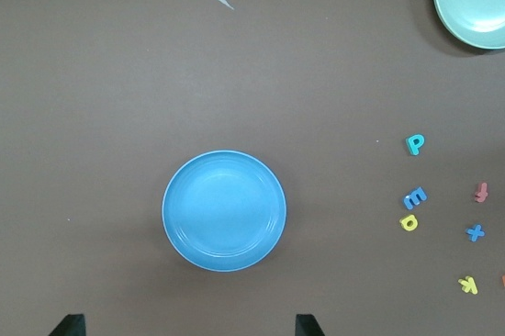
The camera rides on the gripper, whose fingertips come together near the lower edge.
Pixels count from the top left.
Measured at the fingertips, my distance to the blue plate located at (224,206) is 420 millimeters.
